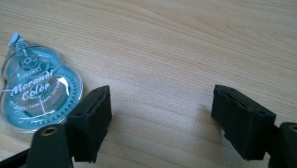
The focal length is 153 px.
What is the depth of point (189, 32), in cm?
14.8
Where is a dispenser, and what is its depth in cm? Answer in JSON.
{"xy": [34, 94], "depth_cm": 9.6}
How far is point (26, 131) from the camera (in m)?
0.095
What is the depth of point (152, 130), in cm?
10.3
